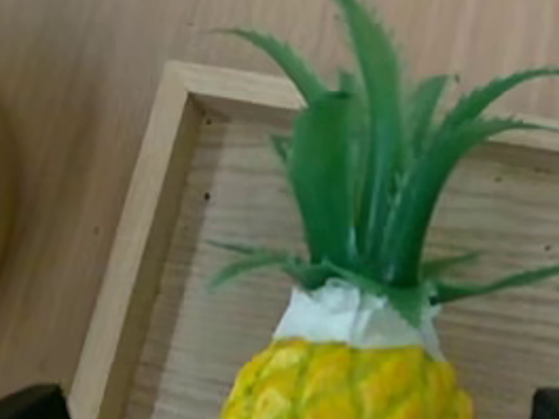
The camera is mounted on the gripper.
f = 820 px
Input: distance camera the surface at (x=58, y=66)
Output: about 9.9 in
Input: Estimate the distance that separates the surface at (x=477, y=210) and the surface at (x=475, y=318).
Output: about 1.1 in
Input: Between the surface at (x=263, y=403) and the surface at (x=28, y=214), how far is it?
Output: about 4.5 in
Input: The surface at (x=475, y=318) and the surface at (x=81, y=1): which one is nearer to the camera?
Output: the surface at (x=475, y=318)
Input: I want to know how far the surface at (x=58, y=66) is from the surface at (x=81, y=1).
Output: about 0.9 in
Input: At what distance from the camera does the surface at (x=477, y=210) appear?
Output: about 8.0 in
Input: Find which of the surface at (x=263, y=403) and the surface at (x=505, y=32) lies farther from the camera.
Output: the surface at (x=505, y=32)
